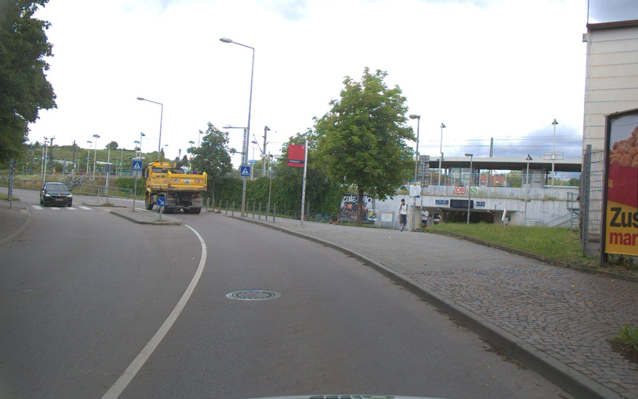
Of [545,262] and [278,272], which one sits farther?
[545,262]

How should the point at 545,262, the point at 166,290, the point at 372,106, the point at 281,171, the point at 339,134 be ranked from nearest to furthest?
the point at 166,290, the point at 545,262, the point at 339,134, the point at 372,106, the point at 281,171

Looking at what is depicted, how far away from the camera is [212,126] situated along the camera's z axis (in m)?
60.6

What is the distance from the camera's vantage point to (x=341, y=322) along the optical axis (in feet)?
21.5

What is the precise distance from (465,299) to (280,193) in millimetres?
51990

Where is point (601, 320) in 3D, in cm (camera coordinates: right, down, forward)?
(333, 142, 644)

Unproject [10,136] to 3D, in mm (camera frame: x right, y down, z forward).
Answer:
(-11668, -2117, 19972)

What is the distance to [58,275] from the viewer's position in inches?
400

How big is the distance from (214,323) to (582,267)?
807 cm

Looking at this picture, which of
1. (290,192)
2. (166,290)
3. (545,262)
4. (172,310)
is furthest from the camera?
(290,192)

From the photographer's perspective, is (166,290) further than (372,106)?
No

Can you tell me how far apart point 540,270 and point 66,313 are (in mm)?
8781

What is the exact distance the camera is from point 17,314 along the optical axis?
691 centimetres

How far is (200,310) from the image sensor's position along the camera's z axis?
23.9ft

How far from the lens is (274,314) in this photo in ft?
23.1

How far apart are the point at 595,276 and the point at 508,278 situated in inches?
74.2

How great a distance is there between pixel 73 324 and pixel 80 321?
10 cm

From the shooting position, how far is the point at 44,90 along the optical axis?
855 inches

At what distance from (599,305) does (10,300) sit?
830 cm

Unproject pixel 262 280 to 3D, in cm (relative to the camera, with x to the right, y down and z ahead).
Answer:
(-114, 146, 977)

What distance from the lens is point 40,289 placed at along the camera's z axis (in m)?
8.72

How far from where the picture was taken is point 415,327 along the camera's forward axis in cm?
650

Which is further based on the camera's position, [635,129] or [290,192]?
[290,192]
